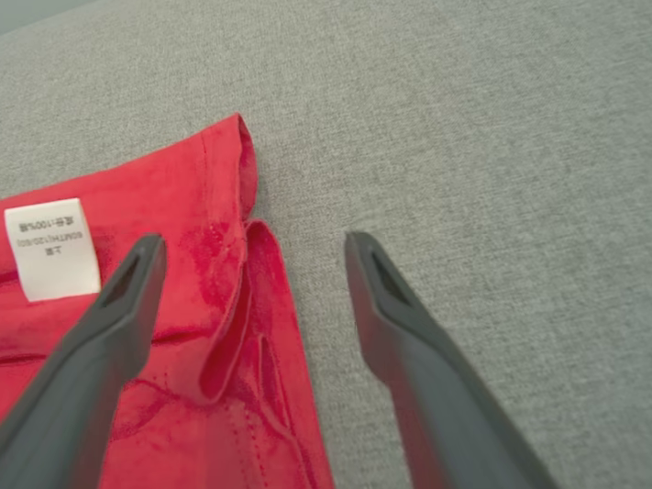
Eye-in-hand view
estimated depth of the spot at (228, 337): 13.5cm
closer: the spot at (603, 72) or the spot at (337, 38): The spot at (603, 72)
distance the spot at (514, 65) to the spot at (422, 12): 5.6cm
